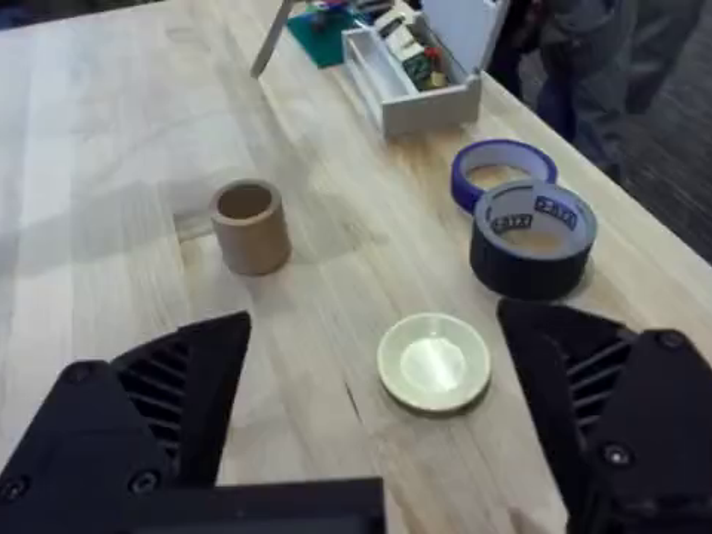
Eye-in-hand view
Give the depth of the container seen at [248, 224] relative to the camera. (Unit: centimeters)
41.8
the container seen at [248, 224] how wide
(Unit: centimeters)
5.5
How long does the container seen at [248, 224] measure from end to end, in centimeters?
7.9
